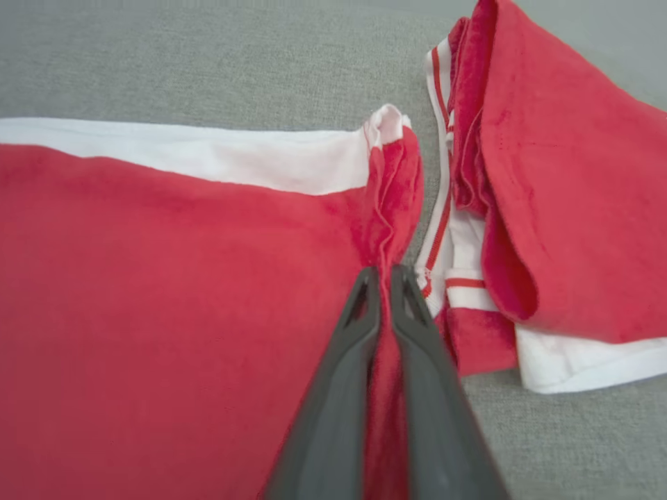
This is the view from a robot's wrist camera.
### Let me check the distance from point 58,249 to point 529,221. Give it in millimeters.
Approximately 174 millimeters.

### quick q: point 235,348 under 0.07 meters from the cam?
Nope.

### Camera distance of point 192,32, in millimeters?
It's about 218 millimeters away.

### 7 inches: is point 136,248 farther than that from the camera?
Nope.

